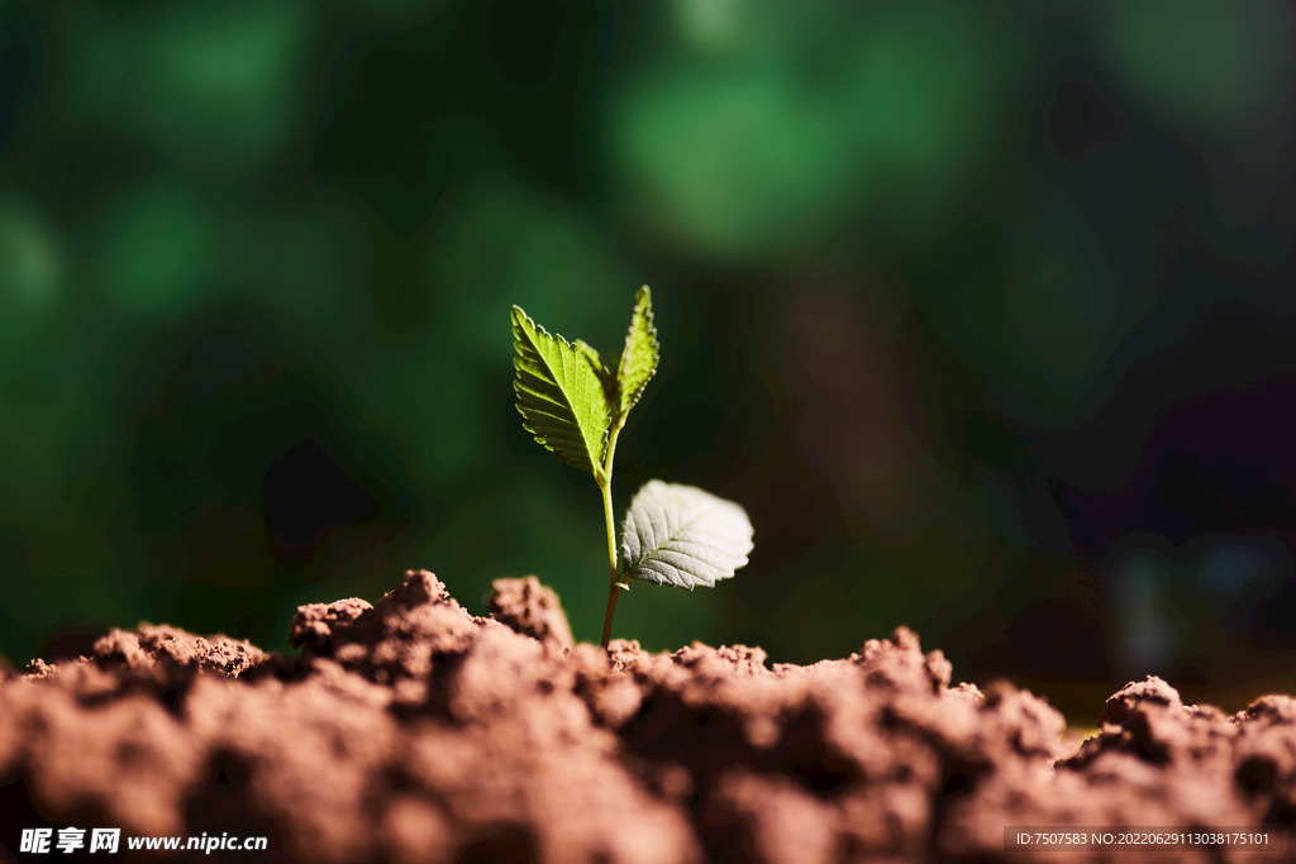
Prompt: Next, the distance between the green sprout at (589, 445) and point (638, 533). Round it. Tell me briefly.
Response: ~0.02 m

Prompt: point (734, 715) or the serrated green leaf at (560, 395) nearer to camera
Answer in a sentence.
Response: Pretty sure it's point (734, 715).

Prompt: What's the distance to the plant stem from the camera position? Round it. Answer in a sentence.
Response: I'd say 0.16 m.

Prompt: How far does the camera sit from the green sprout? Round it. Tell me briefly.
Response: 0.16 m from the camera.

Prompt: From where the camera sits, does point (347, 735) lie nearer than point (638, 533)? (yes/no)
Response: Yes.

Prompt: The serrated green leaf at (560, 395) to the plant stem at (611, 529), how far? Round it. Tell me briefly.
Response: Best guess: 0.03 m.

